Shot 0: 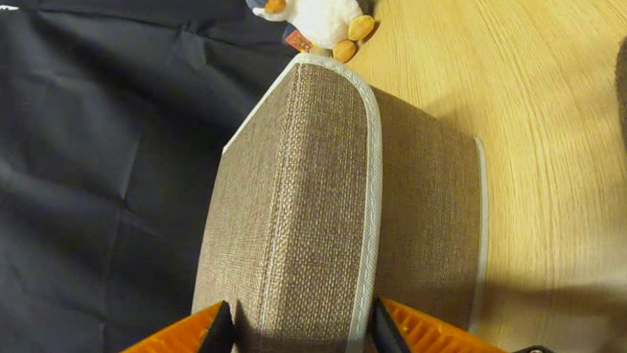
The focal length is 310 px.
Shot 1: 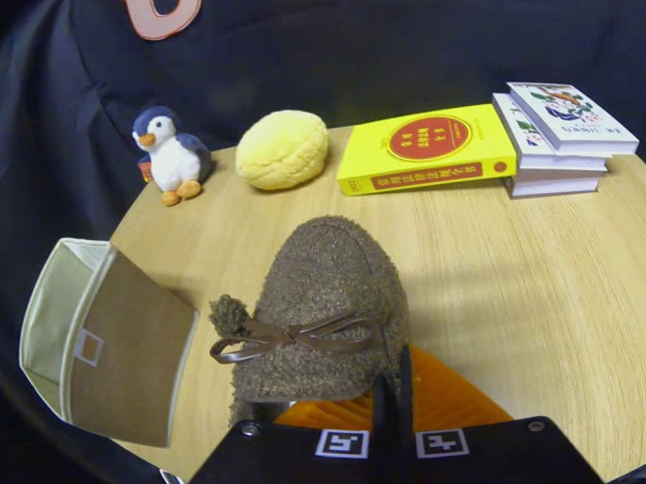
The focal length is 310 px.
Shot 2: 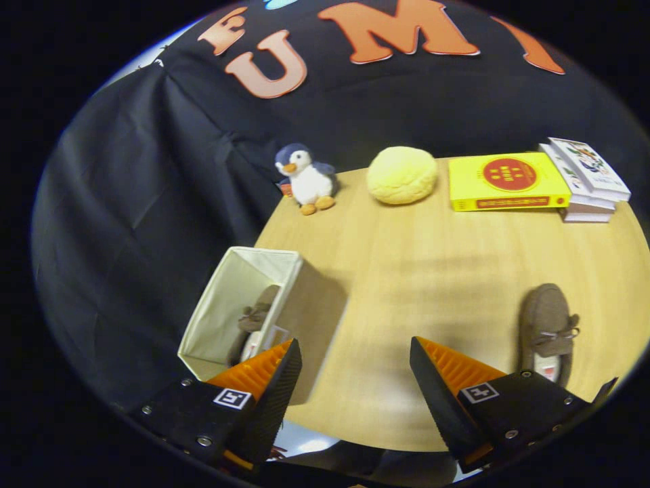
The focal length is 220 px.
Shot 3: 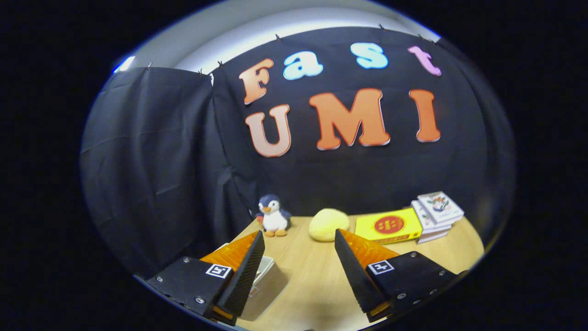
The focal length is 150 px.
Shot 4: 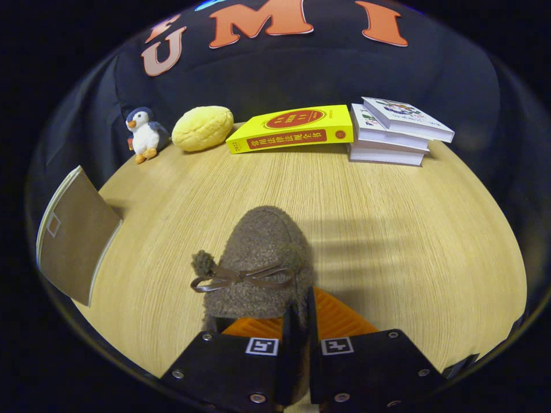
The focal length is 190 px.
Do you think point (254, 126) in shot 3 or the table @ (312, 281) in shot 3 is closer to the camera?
The table @ (312, 281) in shot 3.
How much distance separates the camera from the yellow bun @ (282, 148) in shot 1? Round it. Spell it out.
Forty-seven centimetres.
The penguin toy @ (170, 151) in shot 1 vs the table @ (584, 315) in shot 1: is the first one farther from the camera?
Yes.
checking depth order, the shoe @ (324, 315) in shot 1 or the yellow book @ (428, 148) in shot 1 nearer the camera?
The shoe.
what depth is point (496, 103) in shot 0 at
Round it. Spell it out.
Twenty-five centimetres.
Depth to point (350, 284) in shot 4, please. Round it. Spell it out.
Seventeen centimetres.
